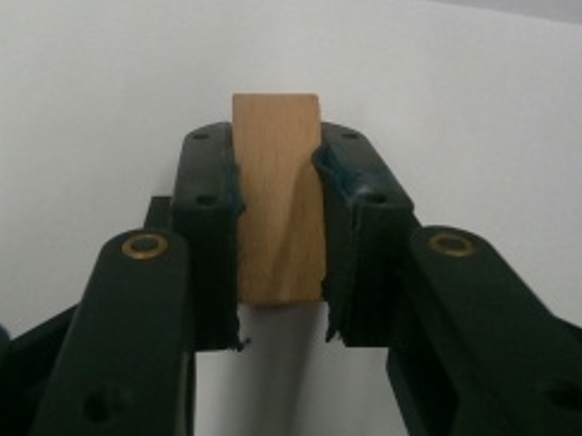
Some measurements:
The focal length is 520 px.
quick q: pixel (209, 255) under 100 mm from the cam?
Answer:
yes
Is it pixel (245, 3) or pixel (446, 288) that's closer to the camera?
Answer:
It's pixel (446, 288).
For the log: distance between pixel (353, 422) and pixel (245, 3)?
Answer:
Around 92 mm.
